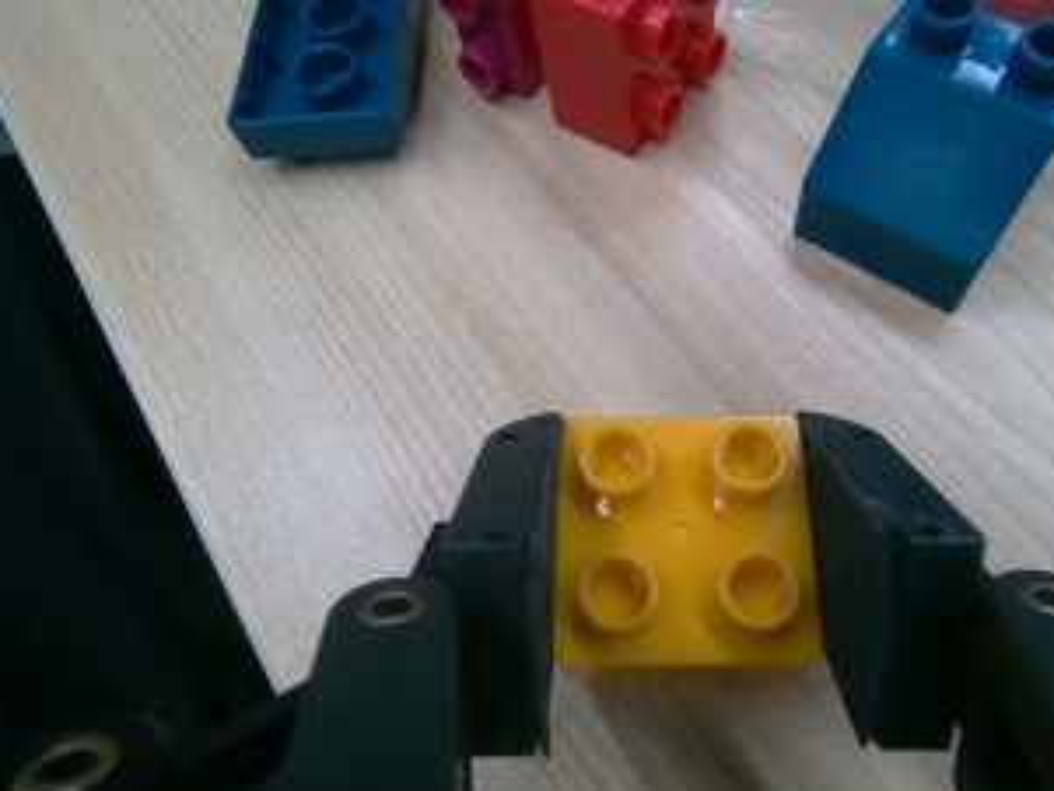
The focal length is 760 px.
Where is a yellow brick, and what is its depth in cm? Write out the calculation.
Position in the image: (688, 544)
Opposite edges: (689, 418), (689, 666)
Size in the image = 666 - 418 = 248 px
True size: about 2.8 cm
Distance from the camera = focal length * true size / size in the image = 760 * 2.8 / 248 = 8.6 cm
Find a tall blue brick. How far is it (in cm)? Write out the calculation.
Position in the image: (943, 159)
Opposite edges: (852, 84), (1031, 181)
Size in the image = sqrt((1031 - 852)^2 + (181 - 84)^2) = 204 px
True size: about 3.0 cm
Distance from the camera = focal length * true size / size in the image = 760 * 3.0 / 204 = 11.2 cm
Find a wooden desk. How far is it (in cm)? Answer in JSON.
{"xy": [309, 351], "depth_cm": 13.7}
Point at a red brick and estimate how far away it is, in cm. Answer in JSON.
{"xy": [618, 61], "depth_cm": 12.9}
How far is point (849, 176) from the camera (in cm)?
12.2
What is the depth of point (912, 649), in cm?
7.1
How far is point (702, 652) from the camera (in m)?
0.08
